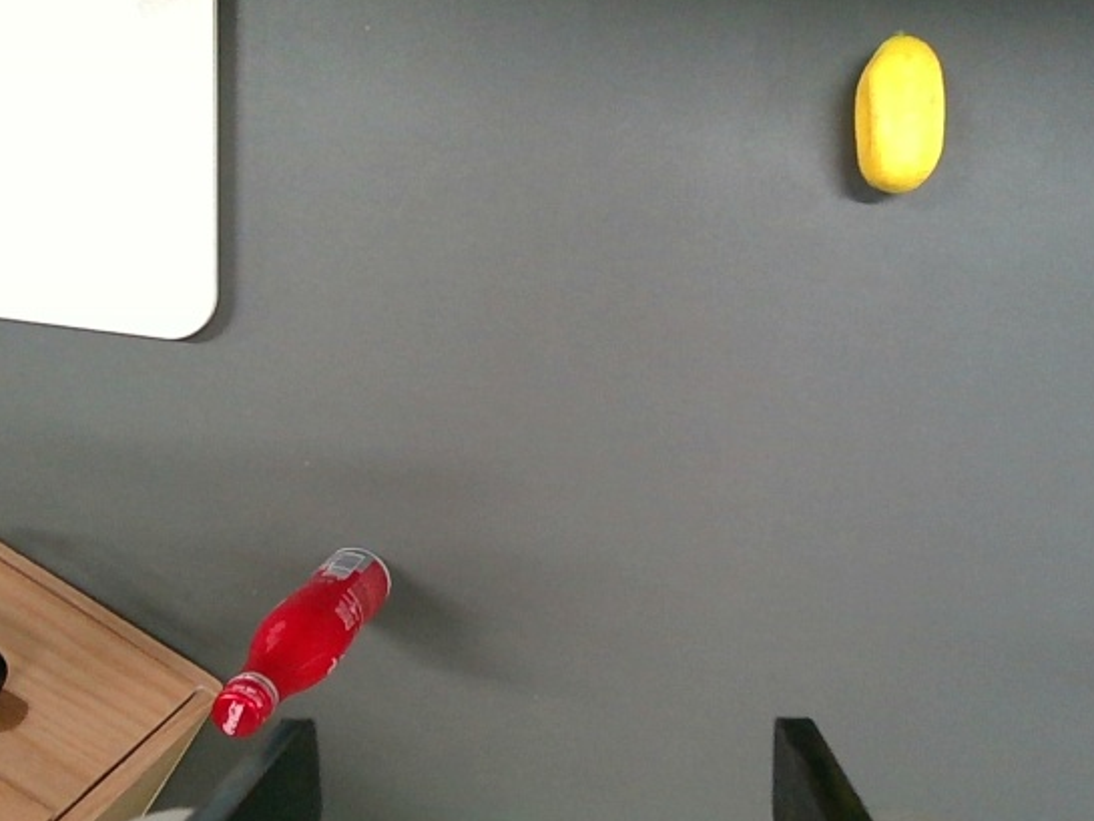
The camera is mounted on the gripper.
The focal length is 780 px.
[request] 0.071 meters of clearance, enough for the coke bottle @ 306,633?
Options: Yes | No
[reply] Yes
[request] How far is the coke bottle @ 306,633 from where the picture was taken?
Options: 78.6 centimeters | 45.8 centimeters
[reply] 45.8 centimeters
